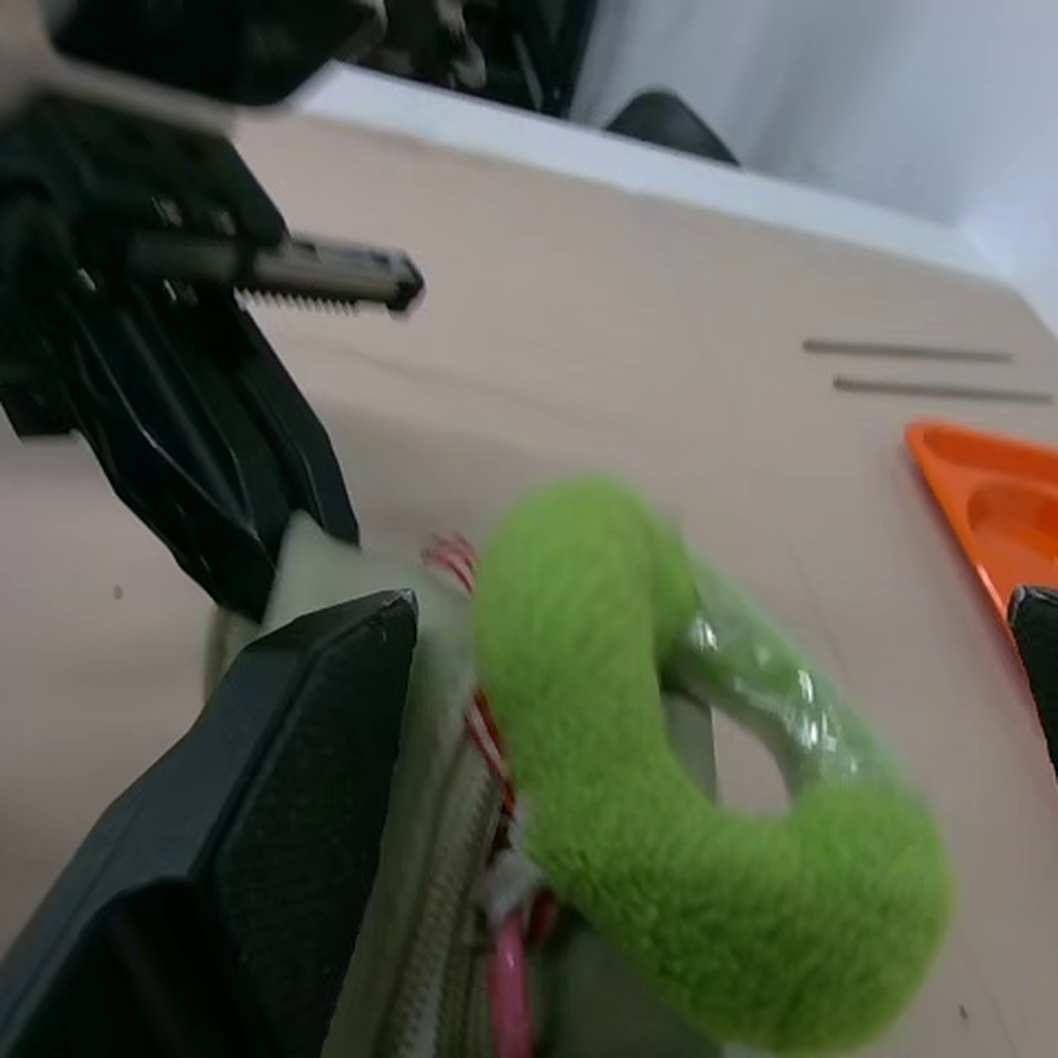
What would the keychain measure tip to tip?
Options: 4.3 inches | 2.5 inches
2.5 inches
